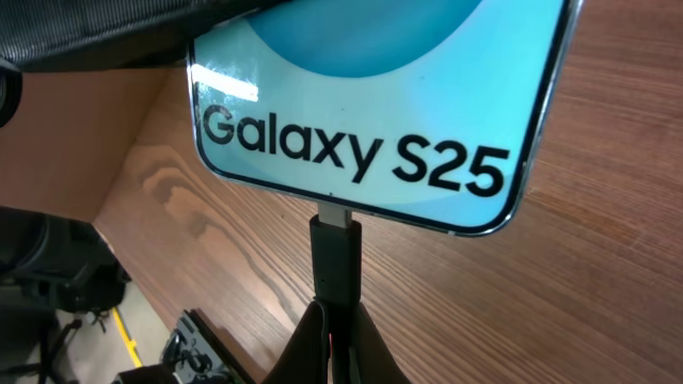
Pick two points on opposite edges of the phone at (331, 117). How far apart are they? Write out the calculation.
Actual size ≈ 7.0 cm
Opposite edges: (193, 117), (544, 117)
Size in the image = 544 - 193 = 351 px
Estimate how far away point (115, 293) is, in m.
1.926
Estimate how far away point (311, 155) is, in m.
0.071
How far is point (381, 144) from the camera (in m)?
0.064
